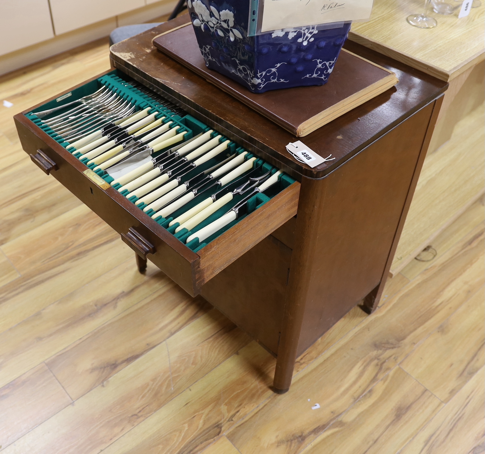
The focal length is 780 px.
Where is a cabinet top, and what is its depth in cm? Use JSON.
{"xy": [263, 128], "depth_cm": 130.4}
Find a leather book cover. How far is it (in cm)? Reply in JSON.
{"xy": [296, 100], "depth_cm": 132.6}
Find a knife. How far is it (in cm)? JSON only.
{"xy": [202, 185], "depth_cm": 128.6}
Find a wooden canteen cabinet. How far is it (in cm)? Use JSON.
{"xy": [297, 223], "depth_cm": 131.3}
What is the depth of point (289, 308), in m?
1.46
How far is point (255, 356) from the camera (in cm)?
180.1
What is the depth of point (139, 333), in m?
1.84
